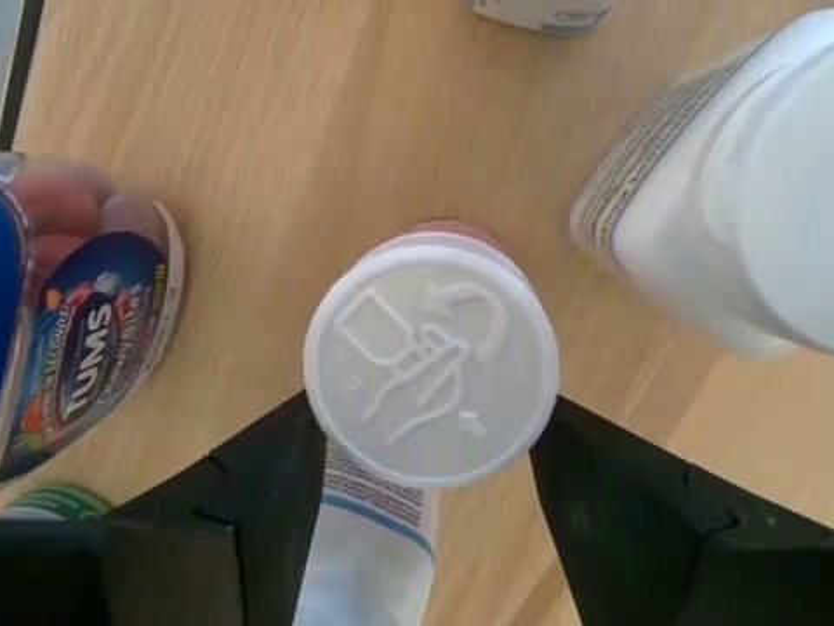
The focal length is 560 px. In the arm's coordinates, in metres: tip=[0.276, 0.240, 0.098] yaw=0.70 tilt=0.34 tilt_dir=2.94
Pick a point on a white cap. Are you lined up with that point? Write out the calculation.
White cap: pixel (343, 418)
Where the gripper would land: (432, 415)
Error right in the picture ≈ -0.010 m
Error up in the picture ≈ 0.007 m
Picture right, in the arm's axes = (cos(yaw), sin(yaw)) = (cos(0.70), sin(0.70)) = (0.765, 0.644)
Picture up, in the arm's axes = (-sin(yaw), cos(yaw)) = (-0.644, 0.765)
Move = error right * picture right + error up * picture up = -0.010 * (0.765, 0.644) + 0.007 * (-0.644, 0.765) = (-0.012, -0.001) m
New position = tip + move = (0.276, 0.240) + (-0.012, -0.001) = (0.264, 0.239) m
Length of the move = sqrt((-0.012)^2 + (-0.001)^2) = 0.012 m
Lined up (within 0.02 m)? 0.012 < 0.02, so yes
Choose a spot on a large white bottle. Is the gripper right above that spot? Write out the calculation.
Large white bottle: pixel (808, 174)
Where the gripper would land: (432, 415)
Error right in the picture ≈ 0.047 m
Error up in the picture ≈ 0.039 m
Picture right, in the arm's axes = (cos(yaw), sin(yaw)) = (cos(0.70), sin(0.70)) = (0.765, 0.644)
Picture up, in the arm's axes = (-sin(yaw), cos(yaw)) = (-0.644, 0.765)
Move = error right * picture right + error up * picture up = 0.047 * (0.765, 0.644) + 0.039 * (-0.644, 0.765) = (0.011, 0.060) m
New position = tip + move = (0.276, 0.240) + (0.011, 0.060) = (0.287, 0.300) m
Length of the move = sqrt(0.011^2 + 0.060^2) = 0.061 m
Lined up (within 0.02 m)? 0.061 >= 0.02, so no
